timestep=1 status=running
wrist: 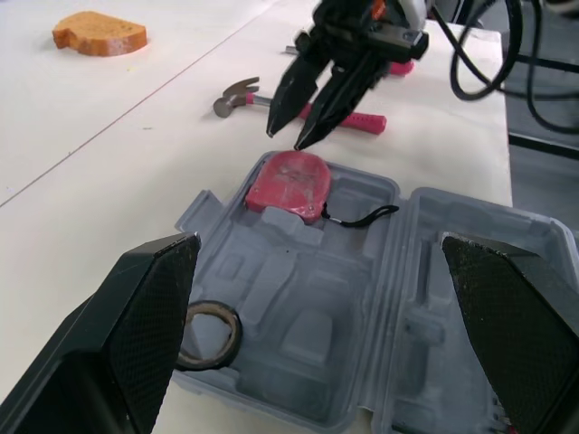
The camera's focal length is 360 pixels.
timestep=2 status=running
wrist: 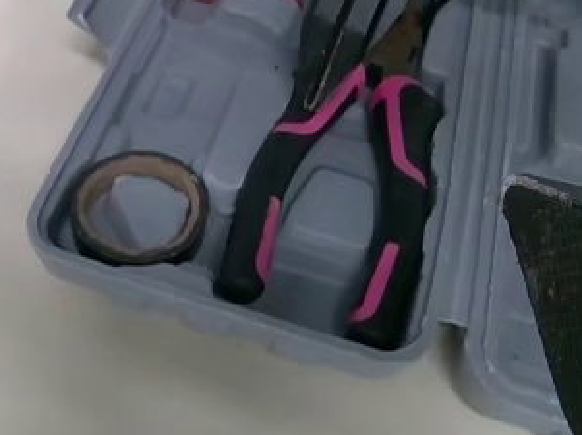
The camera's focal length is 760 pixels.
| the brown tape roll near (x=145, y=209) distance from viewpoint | 234 mm |
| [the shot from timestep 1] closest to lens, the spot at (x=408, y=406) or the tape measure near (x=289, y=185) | the spot at (x=408, y=406) |
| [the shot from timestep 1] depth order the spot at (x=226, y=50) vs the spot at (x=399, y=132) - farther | the spot at (x=226, y=50) |
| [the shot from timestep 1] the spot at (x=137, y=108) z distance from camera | 385 mm |
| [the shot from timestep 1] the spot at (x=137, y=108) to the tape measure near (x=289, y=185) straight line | 215 mm |
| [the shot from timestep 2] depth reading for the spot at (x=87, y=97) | 243 mm |
